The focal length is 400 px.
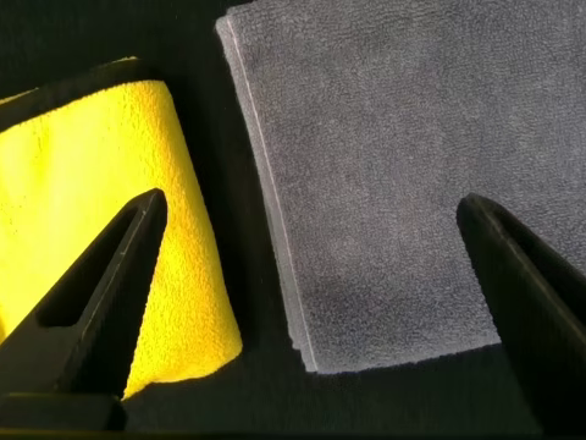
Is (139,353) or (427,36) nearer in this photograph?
(139,353)

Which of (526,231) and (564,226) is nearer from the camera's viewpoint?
(526,231)

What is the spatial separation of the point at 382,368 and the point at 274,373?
5.6 cm

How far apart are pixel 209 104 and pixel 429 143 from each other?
108 mm

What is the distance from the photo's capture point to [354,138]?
0.19 m

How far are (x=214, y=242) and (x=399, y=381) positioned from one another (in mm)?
119

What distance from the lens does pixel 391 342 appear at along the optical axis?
0.20 m

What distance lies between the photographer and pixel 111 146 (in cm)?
15.7

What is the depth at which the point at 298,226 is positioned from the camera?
19.6 centimetres

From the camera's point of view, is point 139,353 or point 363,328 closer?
point 139,353

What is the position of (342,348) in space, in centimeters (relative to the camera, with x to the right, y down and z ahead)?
(2.5, 6.5, 20.0)

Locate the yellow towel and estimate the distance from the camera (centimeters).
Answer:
(39, 232), 15.9 centimeters

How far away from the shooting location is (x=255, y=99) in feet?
0.59

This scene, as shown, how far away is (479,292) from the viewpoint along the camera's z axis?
0.638ft

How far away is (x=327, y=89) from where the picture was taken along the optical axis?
187mm

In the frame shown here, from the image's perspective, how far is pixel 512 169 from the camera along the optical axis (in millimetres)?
187

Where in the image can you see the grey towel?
(442, 159)

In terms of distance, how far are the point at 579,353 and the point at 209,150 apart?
0.17 m

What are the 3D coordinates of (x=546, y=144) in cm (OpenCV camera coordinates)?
(11.6, -3.5, 18.5)
